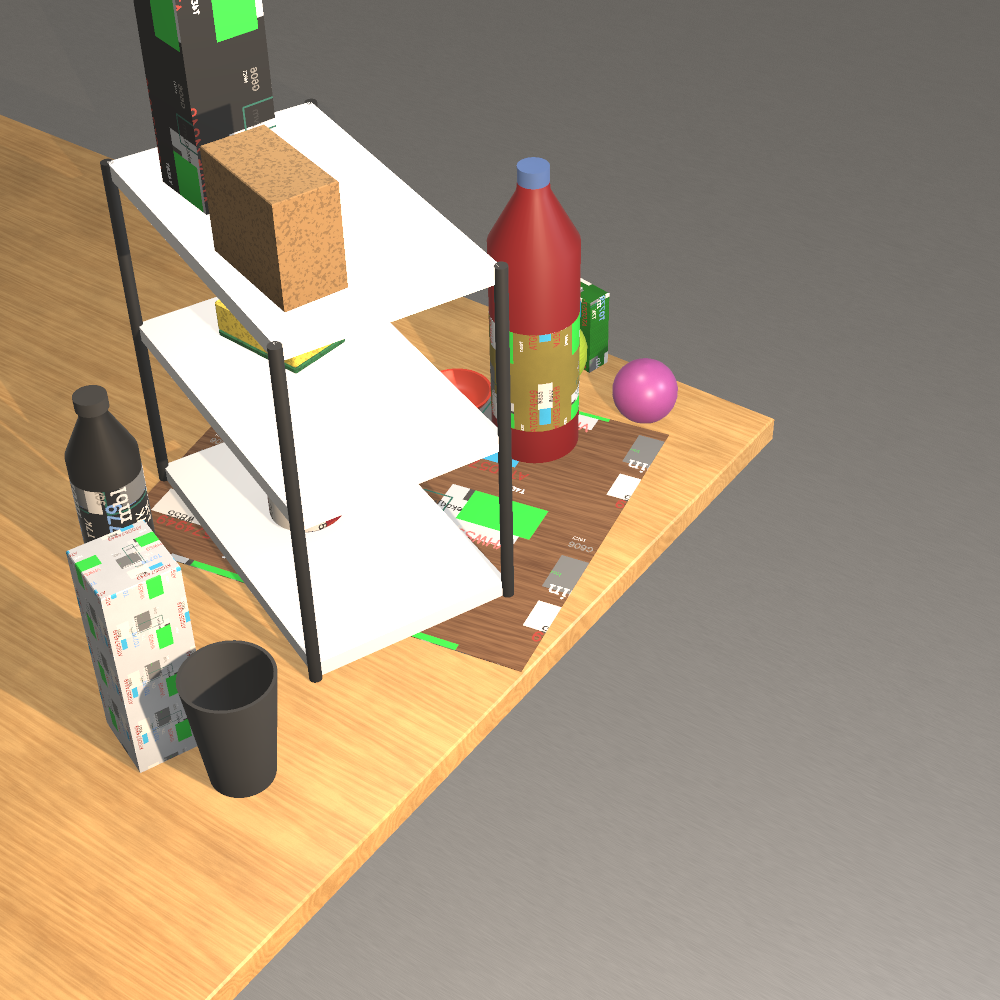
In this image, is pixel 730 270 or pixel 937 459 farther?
pixel 730 270

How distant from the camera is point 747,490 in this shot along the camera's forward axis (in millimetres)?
2822

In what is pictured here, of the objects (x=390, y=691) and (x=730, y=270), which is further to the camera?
(x=730, y=270)

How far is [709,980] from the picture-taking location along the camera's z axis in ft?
6.961

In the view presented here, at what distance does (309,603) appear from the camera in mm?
1462

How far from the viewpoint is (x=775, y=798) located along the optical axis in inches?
91.95

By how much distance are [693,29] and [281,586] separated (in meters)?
2.850

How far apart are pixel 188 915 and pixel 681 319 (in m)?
2.046

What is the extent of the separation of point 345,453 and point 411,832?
961mm

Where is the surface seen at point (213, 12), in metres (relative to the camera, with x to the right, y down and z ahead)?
(-0.221, -0.375, 1.347)

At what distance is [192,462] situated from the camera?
5.687 ft

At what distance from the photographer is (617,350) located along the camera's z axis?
312.4 cm

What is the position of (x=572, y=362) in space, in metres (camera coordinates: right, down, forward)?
(0.070, -0.133, 1.691)

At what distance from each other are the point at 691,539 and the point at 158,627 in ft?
4.850

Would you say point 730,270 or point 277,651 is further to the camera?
point 730,270

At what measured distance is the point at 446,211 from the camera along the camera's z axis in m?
3.499

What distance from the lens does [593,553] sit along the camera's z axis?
164.4cm

